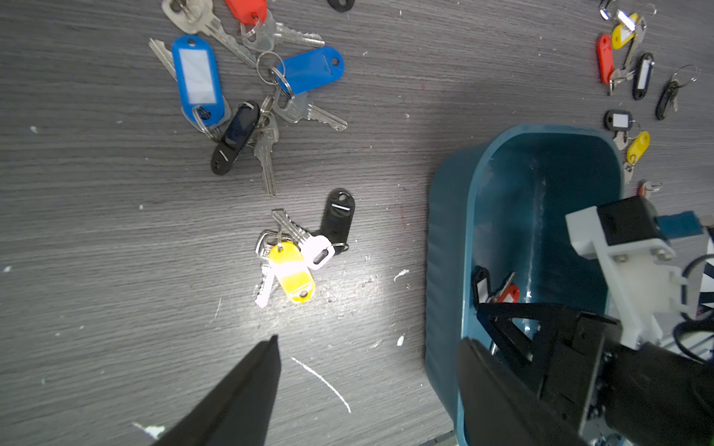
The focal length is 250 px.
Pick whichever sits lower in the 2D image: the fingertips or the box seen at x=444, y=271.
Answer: The fingertips are lower in the 2D image.
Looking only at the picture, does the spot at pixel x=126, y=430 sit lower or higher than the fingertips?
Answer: In the picture, the spot at pixel x=126, y=430 appears lower than the fingertips.
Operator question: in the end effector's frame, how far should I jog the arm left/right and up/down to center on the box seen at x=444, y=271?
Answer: You'd move 6.2 cm to the right and 3.1 cm down.
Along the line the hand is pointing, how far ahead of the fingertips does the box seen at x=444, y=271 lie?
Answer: Roughly 8.7 cm ahead of the tips.
